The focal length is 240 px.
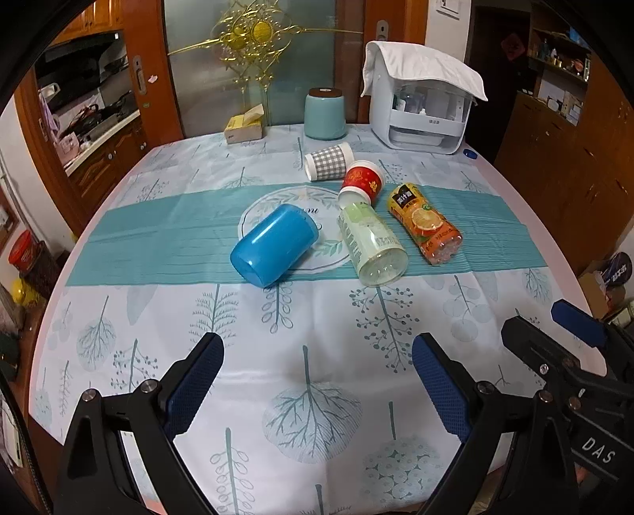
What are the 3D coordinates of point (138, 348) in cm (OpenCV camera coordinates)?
(-22.8, 10.3, 24.2)

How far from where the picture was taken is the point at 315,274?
31.9 centimetres

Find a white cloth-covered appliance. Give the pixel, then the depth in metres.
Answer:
(424, 115), 0.474 metres

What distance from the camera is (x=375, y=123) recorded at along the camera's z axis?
0.564 meters

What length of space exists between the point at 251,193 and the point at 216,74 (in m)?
0.511

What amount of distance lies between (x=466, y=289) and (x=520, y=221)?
31.4 cm

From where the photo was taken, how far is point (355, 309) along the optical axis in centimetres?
28.9

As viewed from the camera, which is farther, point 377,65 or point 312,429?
point 377,65

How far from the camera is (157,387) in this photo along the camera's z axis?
2.61 inches

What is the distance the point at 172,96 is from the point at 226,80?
185 millimetres

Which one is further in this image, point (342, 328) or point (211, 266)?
point (211, 266)

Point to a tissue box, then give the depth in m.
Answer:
[244, 127], 0.559 m

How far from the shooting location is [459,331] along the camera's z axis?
26.6 cm

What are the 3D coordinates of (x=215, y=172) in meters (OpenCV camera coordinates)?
(-0.226, -0.217, 0.488)

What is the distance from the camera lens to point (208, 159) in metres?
0.534

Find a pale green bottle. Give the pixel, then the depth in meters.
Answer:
[371, 248], 0.268 meters

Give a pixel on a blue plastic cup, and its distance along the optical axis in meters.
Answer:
(274, 244), 0.283 meters

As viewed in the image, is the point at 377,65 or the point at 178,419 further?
the point at 377,65

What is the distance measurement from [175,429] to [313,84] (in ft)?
2.776

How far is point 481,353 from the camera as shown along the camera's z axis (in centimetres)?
24.4

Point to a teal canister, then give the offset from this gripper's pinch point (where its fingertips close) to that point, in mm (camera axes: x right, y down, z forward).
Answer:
(325, 113), offset (25, -425, 393)

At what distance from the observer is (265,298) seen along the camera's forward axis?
29.6 cm

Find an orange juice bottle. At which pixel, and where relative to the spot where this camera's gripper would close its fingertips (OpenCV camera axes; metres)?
(426, 222), offset (0.154, -0.099, 0.179)
